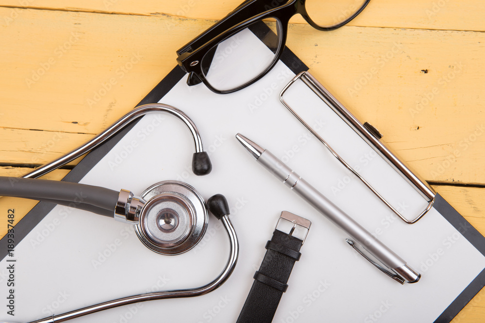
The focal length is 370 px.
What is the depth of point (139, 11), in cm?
23.3
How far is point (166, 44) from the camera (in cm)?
23.3
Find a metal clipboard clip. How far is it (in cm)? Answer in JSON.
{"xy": [366, 137], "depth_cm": 22.8}
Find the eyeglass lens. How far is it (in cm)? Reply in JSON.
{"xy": [242, 55], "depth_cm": 22.9}
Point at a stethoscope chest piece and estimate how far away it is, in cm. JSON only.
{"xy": [171, 217], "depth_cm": 21.3}
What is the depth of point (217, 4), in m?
0.234
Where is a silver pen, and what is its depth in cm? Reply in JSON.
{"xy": [336, 216], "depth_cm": 22.2}
